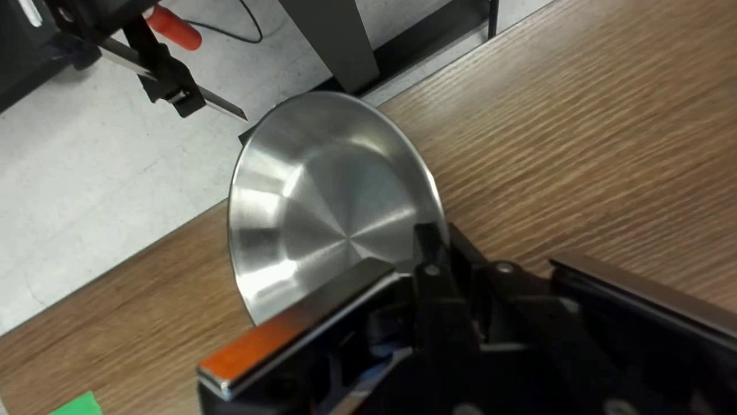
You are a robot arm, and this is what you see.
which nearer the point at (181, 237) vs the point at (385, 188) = the point at (385, 188)
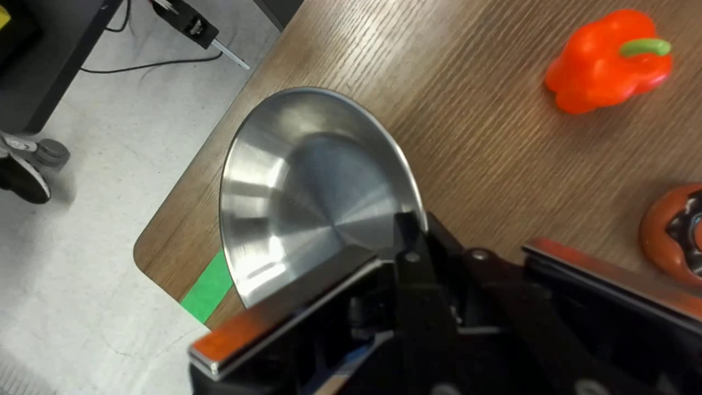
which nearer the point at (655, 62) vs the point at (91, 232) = the point at (655, 62)
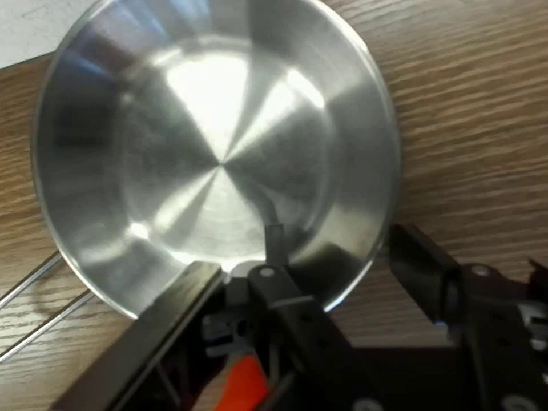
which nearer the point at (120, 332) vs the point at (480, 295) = the point at (480, 295)
